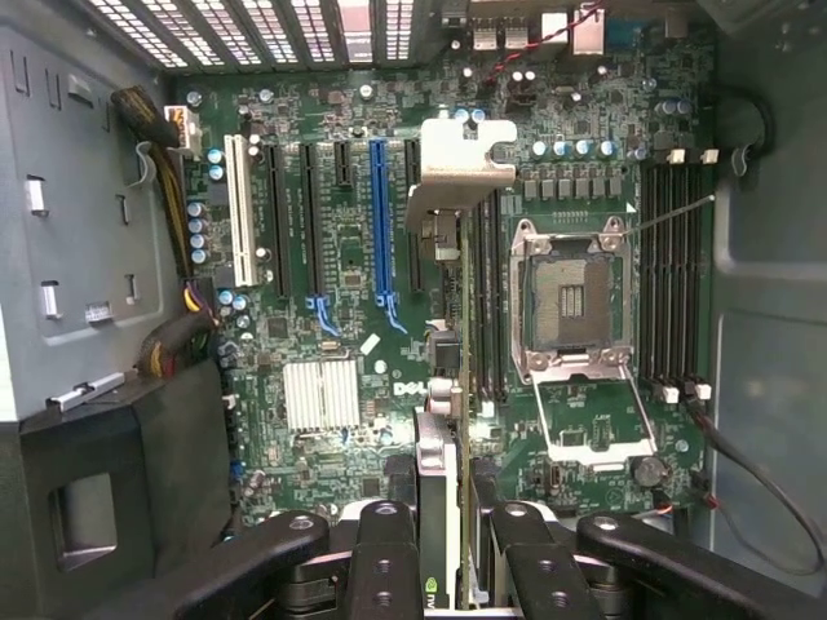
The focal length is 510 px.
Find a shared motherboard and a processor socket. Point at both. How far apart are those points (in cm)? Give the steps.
Shared motherboard: at (331, 293), depth ≈ 31.1 cm
Processor socket: at (570, 278), depth ≈ 31.4 cm
Offset across the image ≈ 14.7 cm
Depth offset = 31.4 − 31.1 = 0.3 cm
Straight-line distance = √(offset across the image² + depth offset²) = √(14.7² + 0.3²) = 14.7 cm
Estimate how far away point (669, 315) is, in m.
0.32
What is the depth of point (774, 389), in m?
0.27
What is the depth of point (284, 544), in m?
0.09
